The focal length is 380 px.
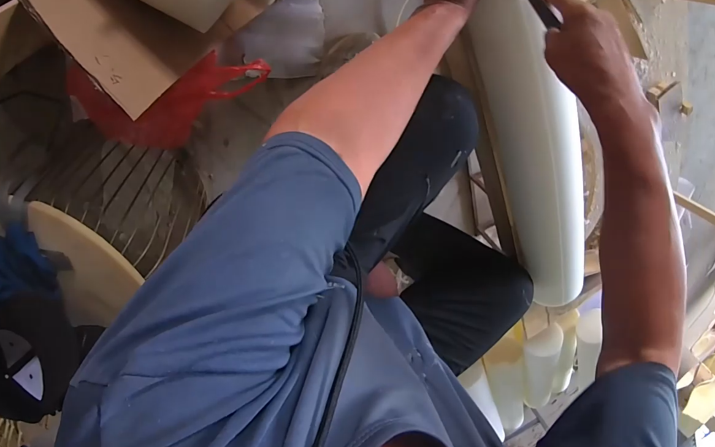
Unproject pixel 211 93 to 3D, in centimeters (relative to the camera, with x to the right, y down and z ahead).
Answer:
(-25.7, -21.6, 58.2)

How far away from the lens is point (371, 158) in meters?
0.31

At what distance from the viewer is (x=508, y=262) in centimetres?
62.7

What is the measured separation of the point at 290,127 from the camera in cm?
26.6

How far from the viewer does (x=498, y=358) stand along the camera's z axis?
1105 millimetres

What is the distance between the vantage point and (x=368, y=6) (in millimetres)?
720

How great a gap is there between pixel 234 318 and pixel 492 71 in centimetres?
41.0

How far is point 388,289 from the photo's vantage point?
0.63 m

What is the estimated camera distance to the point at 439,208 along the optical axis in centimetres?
103.7

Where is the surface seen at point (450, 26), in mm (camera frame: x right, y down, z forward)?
(89, -202, 338)

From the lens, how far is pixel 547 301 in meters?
0.67

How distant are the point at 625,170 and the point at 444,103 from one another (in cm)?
19.8

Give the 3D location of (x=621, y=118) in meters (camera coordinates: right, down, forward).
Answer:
(0.198, -0.082, 0.227)

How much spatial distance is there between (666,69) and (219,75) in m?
0.89

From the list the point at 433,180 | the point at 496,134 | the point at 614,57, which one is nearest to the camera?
the point at 614,57

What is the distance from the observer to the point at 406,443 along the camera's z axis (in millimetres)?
209

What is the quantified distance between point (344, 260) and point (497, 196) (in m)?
0.31

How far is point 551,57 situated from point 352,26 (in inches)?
22.60

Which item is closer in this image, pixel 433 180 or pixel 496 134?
pixel 433 180

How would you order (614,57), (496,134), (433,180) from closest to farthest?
(614,57) < (433,180) < (496,134)

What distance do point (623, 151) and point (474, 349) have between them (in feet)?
1.44

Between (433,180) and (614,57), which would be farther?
(433,180)
